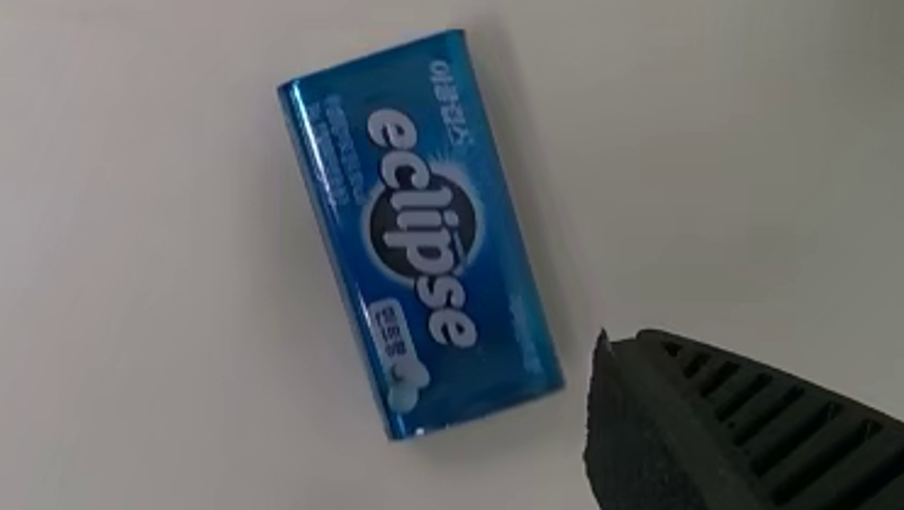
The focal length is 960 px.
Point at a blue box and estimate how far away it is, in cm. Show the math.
Location: (391, 130)
Endpoints: (369, 57), (477, 415)
Size in the image = √((477 − 369)² + (415 − 57)²) = 374 px
Real size ≈ 7.3 cm
Depth = focal length × real size / size in the image = 960 × 7.3 / 374 = 18.7 cm
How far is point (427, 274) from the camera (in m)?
0.19
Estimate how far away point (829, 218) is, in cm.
20.3
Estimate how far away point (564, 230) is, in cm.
20.3
